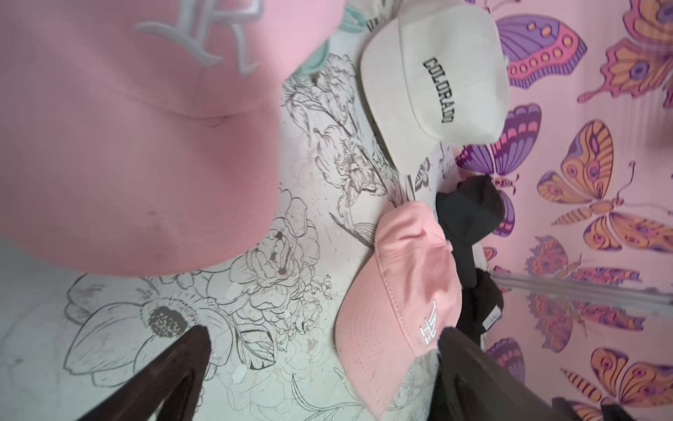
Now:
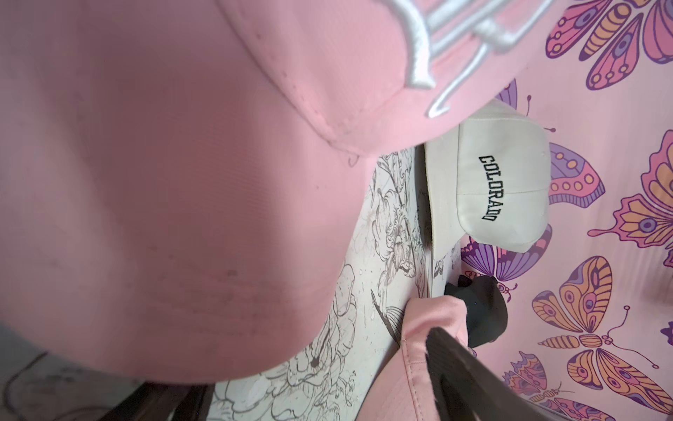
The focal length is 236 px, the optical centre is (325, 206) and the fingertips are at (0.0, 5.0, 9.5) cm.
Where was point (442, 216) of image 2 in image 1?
[397, 134]
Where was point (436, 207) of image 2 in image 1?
[385, 128]
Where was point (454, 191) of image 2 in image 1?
[408, 105]
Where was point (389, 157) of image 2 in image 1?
[320, 97]
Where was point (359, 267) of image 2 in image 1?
[310, 198]
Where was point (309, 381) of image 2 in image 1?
[280, 284]
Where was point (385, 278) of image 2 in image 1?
[345, 201]
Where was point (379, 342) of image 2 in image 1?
[351, 252]
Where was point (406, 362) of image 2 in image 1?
[378, 261]
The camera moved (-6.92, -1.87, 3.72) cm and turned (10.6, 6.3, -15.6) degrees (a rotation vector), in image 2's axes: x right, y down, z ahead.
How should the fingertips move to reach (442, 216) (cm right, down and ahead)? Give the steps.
Same point in image 1: (397, 134)
Lens distortion: small
Without the rotation = (397, 134) rotated by (-10.6, -6.3, 15.6) degrees = (378, 198)
Disparity in x = 378 - 442 = -64 px
Pixels from centre = 378 - 325 = 53 px
Depth = (focal length * move right - pixels from centre * move ahead) / disparity = (236 * (-6.92) - 53 * 3.72) / (-64) = (-1633.12 - 197.16) / (-64) = -1830.28 / (-64) = 28.6 cm
Right of the camera = (x - centre x) * depth / focal length = (442 - 325) * 28.6 / 236 = 14.2 cm
Down from the camera = (y - centre y) * depth / focal length = (216 - 206) * 28.6 / 236 = 1.2 cm
Offset = (right, down, depth) - fingertips = (14.2, 1.2, 28.6) - (0.0, 5.0, 9.5) = (14.2, -3.8, 19.1) cm
Between the fingers? no
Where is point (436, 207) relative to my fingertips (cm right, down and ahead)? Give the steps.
Same point in image 1: (385, 128)
Lens distortion: small
Without the rotation = (385, 128) rotated by (-10.6, -6.3, 15.6) degrees = (368, 189)
Disparity in x = 368 - 436 = -68 px
Pixels from centre = 368 - 325 = 43 px
Depth = (focal length * move right - pixels from centre * move ahead) / disparity = (236 * (-6.92) - 43 * 3.72) / (-68) = (-1633.12 - 159.96) / (-68) = -1793.08 / (-68) = 26.4 cm
Right of the camera = (x - centre x) * depth / focal length = (436 - 325) * 26.4 / 236 = 12.4 cm
Down from the camera = (y - centre y) * depth / focal length = (207 - 206) * 26.4 / 236 = 0.1 cm
Offset = (right, down, depth) - fingertips = (12.4, 0.1, 26.4) - (0.0, 5.0, 9.5) = (12.4, -4.9, 16.9) cm
Between the fingers? no
